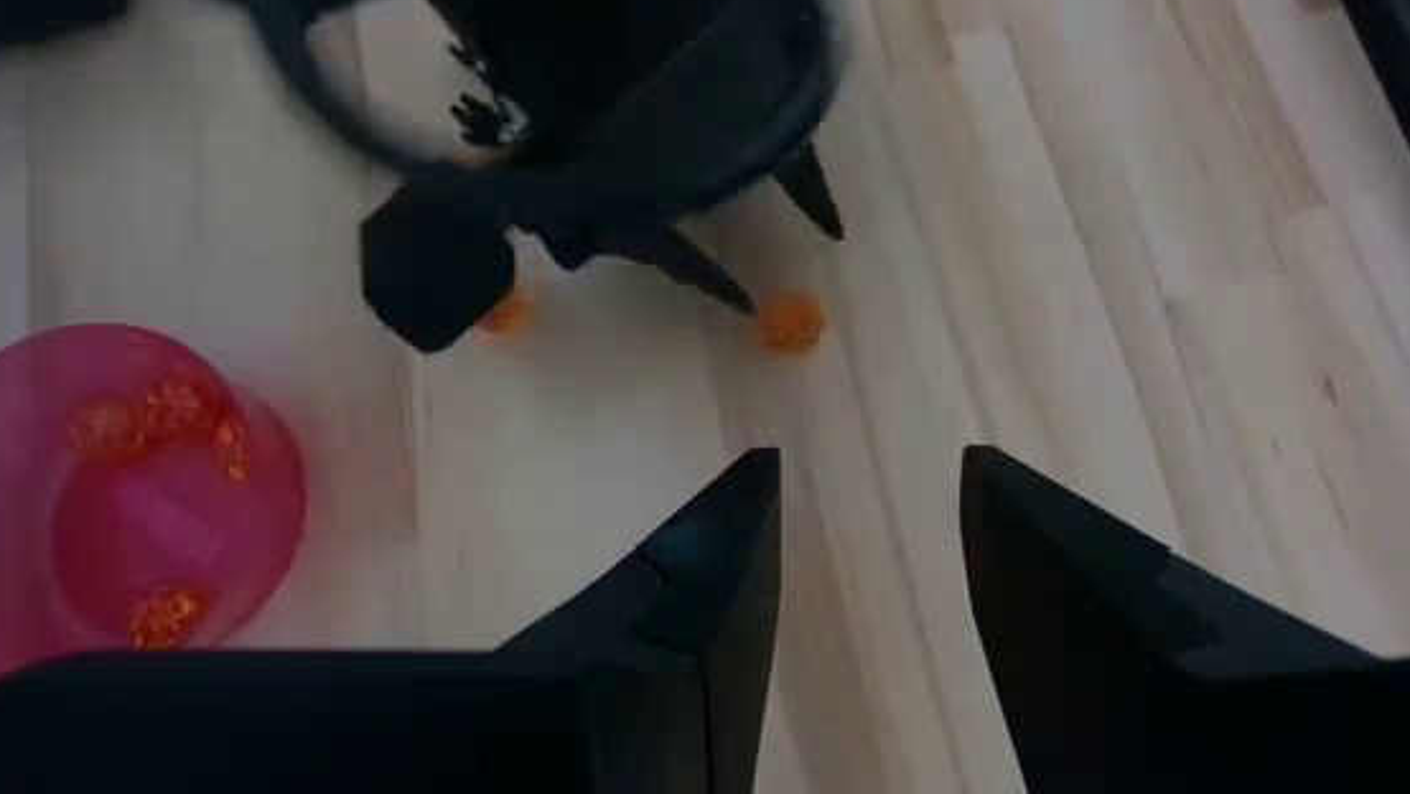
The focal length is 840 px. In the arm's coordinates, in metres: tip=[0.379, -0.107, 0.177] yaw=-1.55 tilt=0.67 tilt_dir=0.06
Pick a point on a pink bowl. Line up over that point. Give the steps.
Pink bowl: pixel (131, 461)
Spot straight below the gripper: (837, 558)
Offset right in the picture ≈ -0.254 m
Offset up in the picture ≈ 0.033 m
Picture right, in the arm's axes = (cos(yaw), sin(yaw)) = (cos(-1.55), sin(-1.55)) = (0.021, -1.000)
Picture up, in the arm's axes = (-sin(yaw), cos(yaw)) = (1.000, 0.021)
Move = offset right × picture right + offset up × picture up = -0.254 × (0.021, -1.000) + 0.033 × (1.000, 0.021) = (0.028, 0.255) m
New position = tip + move = (0.379, -0.107) + (0.028, 0.255) = (0.407, 0.148) m
Distance to move = √(0.028² + 0.255²) = 0.257 m
Already lined up (within 0.02 m)? 0.257 ≥ 0.02, so no
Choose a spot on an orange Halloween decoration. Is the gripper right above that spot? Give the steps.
Orange Halloween decoration: pixel (792, 314)
Spot straight below the gripper: (837, 558)
Offset right in the picture ≈ -0.015 m
Offset up in the picture ≈ 0.085 m
Picture right, in the arm's axes = (cos(yaw), sin(yaw)) = (cos(-1.55), sin(-1.55)) = (0.021, -1.000)
Picture up, in the arm's axes = (-sin(yaw), cos(yaw)) = (1.000, 0.021)
Move = offset right × picture right + offset up × picture up = -0.015 × (0.021, -1.000) + 0.085 × (1.000, 0.021) = (0.085, 0.017) m
New position = tip + move = (0.379, -0.107) + (0.085, 0.017) = (0.464, -0.090) m
Distance to move = √(0.085² + 0.017²) = 0.087 m
Lined up (within 0.02 m)? 0.087 ≥ 0.02, so no
